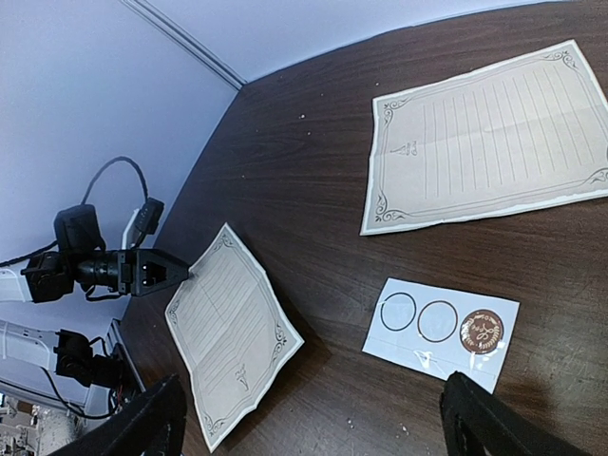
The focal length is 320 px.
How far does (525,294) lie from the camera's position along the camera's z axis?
0.187 m

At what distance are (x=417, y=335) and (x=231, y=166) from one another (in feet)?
1.550

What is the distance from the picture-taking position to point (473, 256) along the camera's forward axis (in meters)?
0.228

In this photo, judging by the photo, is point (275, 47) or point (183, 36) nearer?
point (275, 47)

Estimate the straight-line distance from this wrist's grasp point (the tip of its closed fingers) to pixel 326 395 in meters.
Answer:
0.187

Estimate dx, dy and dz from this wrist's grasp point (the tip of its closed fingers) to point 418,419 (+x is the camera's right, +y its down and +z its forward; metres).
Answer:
(0.078, 0.086, 0.104)

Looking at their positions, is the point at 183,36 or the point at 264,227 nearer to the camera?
the point at 264,227

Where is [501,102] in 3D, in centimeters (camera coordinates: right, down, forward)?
(18.9, -12.2, 26.2)

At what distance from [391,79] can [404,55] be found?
0.051m

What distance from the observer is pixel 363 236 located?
310 mm

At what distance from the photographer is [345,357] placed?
0.262 meters

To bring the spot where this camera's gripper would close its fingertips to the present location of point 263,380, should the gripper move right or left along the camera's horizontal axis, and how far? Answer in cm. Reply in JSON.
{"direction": "left", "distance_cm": 4.5}

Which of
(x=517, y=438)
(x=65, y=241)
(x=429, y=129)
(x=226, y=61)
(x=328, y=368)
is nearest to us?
(x=517, y=438)

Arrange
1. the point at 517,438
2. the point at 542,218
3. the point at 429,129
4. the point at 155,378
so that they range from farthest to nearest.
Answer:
the point at 155,378 > the point at 429,129 > the point at 542,218 > the point at 517,438

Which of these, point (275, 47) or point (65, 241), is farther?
point (275, 47)

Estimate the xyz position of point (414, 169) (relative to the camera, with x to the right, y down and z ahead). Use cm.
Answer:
(10.4, -5.5, 30.2)

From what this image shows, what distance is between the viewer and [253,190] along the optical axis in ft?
1.611

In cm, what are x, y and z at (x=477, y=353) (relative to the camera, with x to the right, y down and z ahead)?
(11.7, 8.9, 19.1)

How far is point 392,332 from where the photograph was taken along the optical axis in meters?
0.243

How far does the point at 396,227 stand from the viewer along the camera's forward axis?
0.286m

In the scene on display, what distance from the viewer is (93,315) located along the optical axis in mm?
664

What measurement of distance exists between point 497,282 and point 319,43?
569 millimetres

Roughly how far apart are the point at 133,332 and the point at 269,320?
0.430 m

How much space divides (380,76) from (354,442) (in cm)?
43.4

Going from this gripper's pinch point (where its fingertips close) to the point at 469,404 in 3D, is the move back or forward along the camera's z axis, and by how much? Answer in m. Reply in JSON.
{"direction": "back", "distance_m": 0.019}

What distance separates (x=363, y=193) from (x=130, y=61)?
0.693 meters

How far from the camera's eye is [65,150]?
0.574 m
